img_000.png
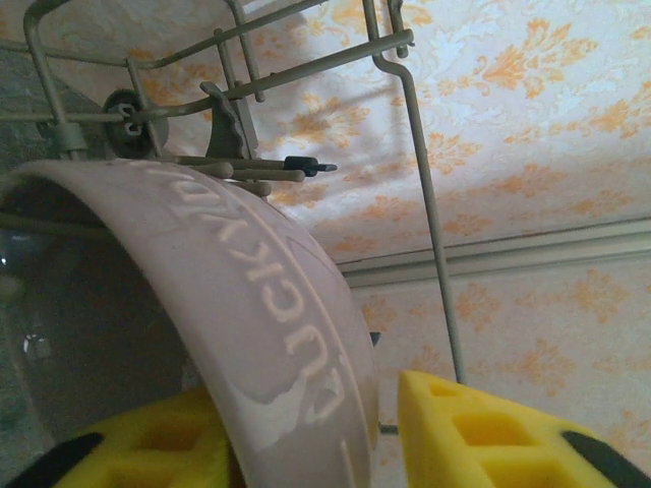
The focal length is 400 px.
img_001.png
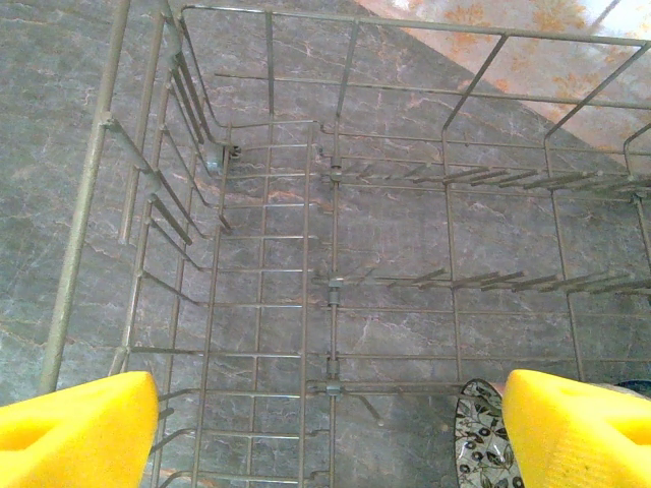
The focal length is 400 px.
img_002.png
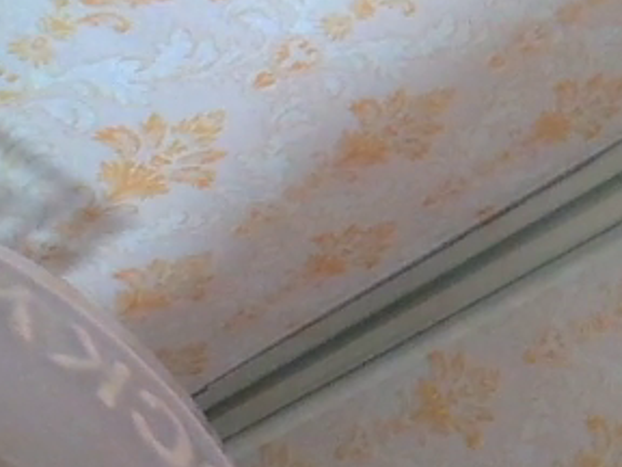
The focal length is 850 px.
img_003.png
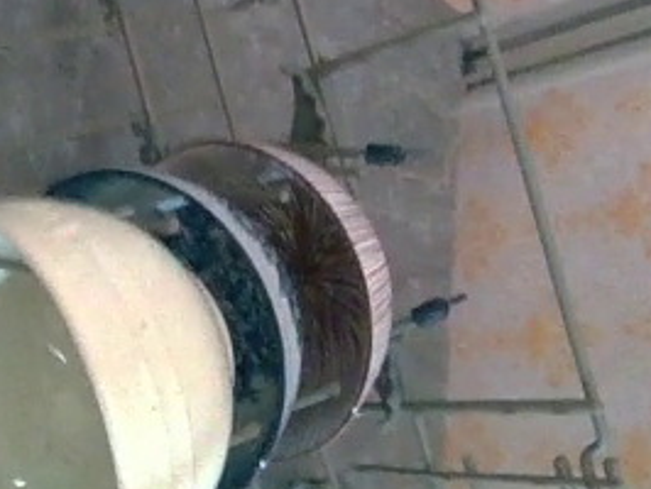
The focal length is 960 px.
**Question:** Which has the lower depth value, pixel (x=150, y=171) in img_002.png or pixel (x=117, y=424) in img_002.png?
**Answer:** Pixel (x=117, y=424) in img_002.png.

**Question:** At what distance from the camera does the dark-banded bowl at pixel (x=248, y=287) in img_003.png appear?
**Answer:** 28.6 centimetres.

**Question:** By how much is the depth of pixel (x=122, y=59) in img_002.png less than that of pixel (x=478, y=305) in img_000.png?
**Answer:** 21.1 centimetres.

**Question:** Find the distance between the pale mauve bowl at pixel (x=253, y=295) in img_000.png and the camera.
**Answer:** 6.1 centimetres.

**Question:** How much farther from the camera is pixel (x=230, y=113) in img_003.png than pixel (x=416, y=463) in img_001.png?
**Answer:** 12.9 centimetres.

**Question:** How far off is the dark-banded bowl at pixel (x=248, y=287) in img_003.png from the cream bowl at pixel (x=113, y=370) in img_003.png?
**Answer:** 6.6 centimetres.

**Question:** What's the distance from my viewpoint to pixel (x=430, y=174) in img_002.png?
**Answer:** 38.6 centimetres.

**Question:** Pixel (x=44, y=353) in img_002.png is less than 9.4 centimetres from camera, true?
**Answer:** Yes.

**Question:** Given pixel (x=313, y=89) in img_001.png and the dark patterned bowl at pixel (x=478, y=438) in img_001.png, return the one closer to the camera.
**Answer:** The dark patterned bowl at pixel (x=478, y=438) in img_001.png.

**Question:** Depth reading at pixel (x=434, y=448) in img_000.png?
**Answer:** 6.6 centimetres.

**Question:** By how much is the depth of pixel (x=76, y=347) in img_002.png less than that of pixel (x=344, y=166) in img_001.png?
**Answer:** 35.8 centimetres.

